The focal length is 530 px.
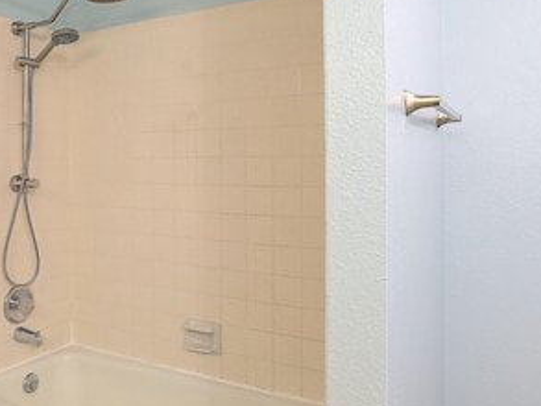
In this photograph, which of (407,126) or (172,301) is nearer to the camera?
(407,126)

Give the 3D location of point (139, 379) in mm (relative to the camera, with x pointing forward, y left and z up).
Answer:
(2205, 561, -736)

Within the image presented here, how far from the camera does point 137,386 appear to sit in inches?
86.7

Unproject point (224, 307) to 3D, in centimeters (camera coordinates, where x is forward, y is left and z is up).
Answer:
(213, 20, -41)

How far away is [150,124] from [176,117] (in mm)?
131

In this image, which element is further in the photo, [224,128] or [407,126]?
[224,128]

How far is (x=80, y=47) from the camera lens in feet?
7.47

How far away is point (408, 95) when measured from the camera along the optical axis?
48.9 inches

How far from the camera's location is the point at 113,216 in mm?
2293

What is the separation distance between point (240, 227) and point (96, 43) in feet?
3.52

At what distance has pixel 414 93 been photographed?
139 cm

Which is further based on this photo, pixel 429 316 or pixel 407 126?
pixel 429 316

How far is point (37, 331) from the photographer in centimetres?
219

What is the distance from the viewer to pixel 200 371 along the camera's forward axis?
219cm

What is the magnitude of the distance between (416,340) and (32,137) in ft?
5.39

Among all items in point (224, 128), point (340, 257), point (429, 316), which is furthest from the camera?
point (224, 128)

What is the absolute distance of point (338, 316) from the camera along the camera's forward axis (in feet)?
3.69

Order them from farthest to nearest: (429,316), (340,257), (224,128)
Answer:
(224,128) > (429,316) > (340,257)

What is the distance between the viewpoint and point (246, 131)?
6.69 feet

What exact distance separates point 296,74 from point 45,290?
4.67 feet

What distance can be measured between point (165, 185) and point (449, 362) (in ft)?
4.04

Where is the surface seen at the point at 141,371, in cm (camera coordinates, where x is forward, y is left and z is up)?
(221, 56, -71)

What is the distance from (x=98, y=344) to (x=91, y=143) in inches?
36.5
